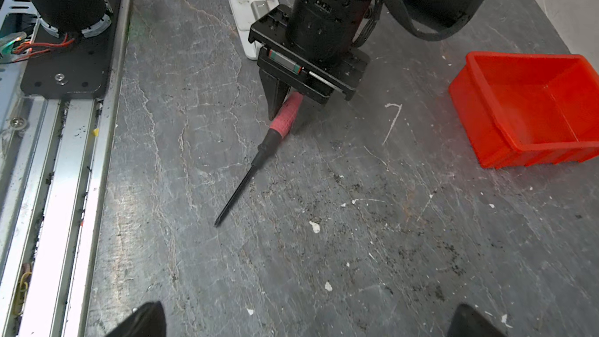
To grasp the screwdriver located at (253,161), the jaws have to slide left.
Looking down the gripper's axis, the fingertips are behind the screwdriver located at (253,161) by 21 cm.
